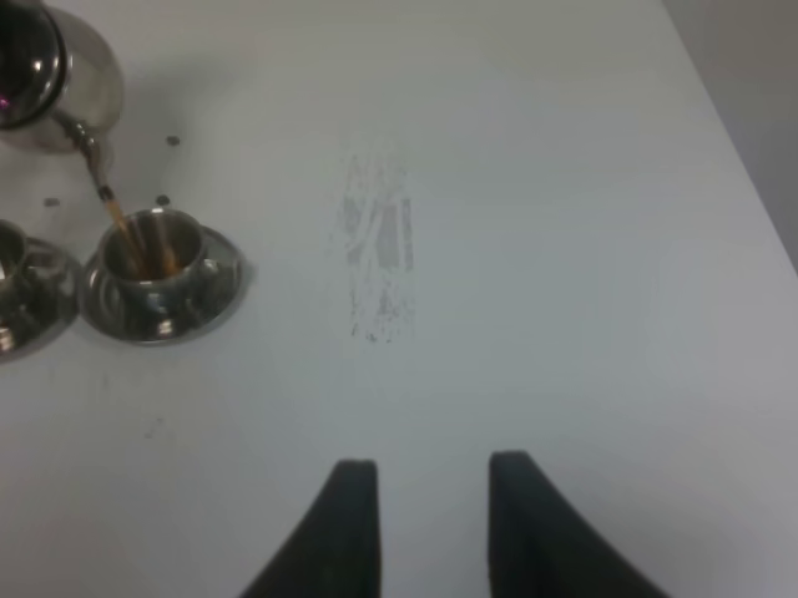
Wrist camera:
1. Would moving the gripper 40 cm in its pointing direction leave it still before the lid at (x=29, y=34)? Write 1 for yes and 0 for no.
0
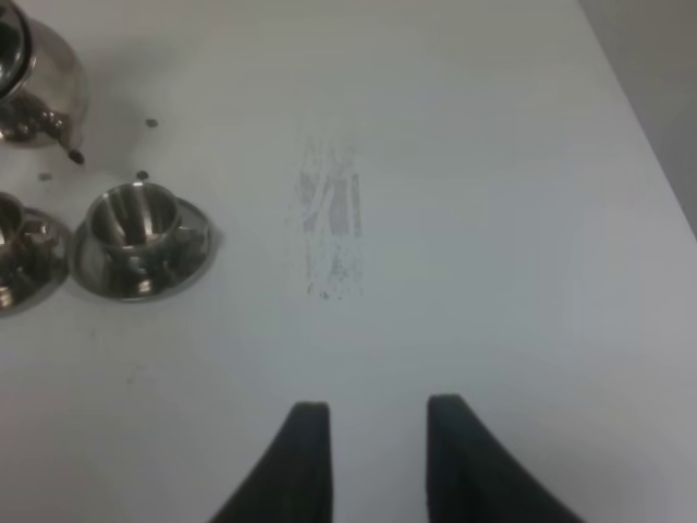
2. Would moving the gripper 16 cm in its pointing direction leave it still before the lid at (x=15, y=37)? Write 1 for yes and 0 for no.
1
